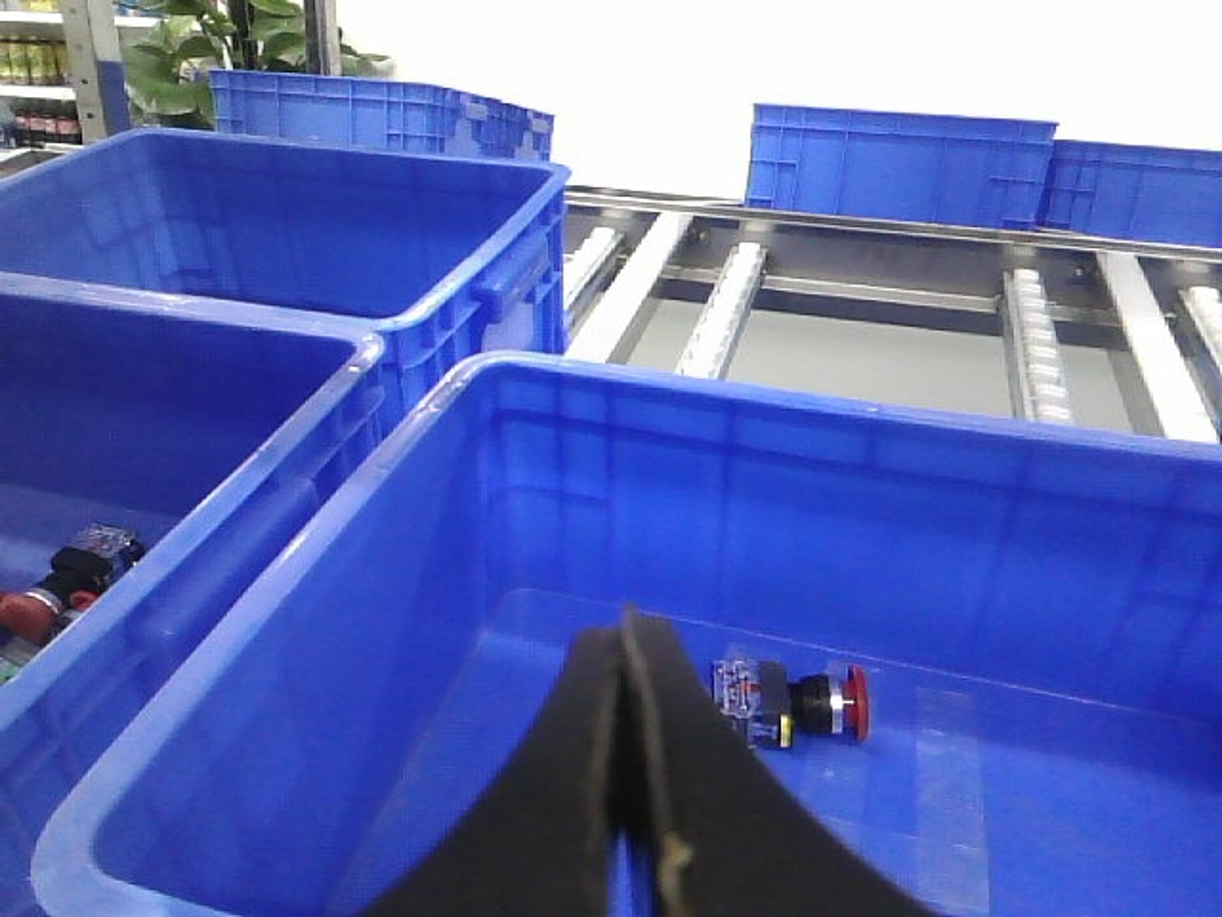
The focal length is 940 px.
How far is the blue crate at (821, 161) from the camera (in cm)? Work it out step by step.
Physical size ≈ 41.9 cm
Edges: (752, 153), (1043, 176)
Apparent size = √((1043 - 752)² + (176 - 153)²) = 292 px
Depth = focal length × physical size / apparent size = 940 × 41.9 / 292 = 134.9 cm
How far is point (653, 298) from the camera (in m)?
0.984
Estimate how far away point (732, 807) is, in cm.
7.4
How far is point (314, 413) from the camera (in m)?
0.454
